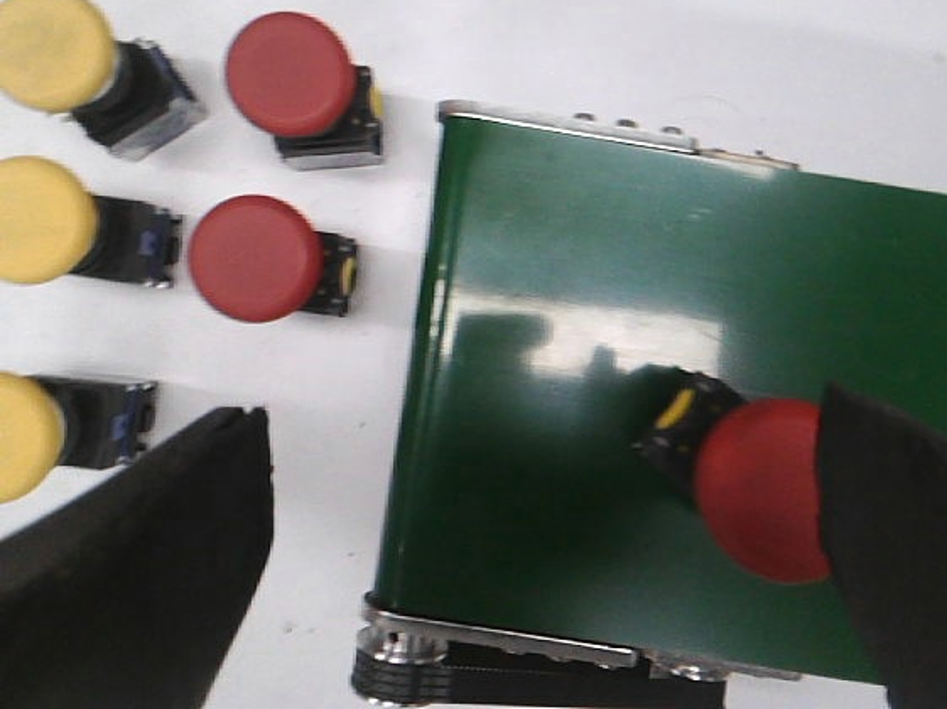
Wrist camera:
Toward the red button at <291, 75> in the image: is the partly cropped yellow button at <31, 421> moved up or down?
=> up
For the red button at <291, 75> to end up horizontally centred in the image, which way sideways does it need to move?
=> right
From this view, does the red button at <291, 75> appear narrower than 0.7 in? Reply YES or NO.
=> NO
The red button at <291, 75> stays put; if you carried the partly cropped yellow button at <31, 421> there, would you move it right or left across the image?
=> right
